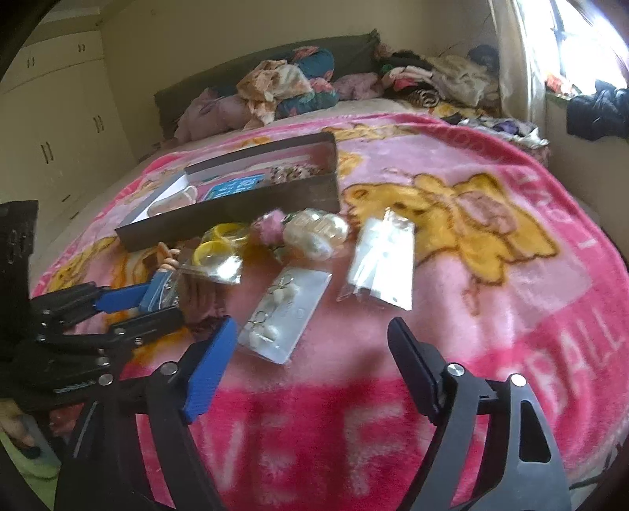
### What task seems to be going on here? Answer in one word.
Sorting

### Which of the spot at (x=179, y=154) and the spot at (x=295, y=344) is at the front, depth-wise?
The spot at (x=295, y=344).

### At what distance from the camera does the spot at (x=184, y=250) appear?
Around 20.9 centimetres.

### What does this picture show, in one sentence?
It shows black grippers in front of a bed with a pink floral blanket, where an open box and small packets of accessories are laid out.

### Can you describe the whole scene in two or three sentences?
A bed is covered with a bright pink blanket patterned with yellow flowers, and a dark open box and several small clear plastic packets of accessories sit on top. Black gripper jaws with some blue parts reach in from the bottom and left of the view. Clothes are piled at the far end of the bed, with white cupboards on the left and a bright window on the right.

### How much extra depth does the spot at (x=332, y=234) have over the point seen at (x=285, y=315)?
Around 2.3 centimetres.

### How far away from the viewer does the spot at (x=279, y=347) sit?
Around 12.4 centimetres.

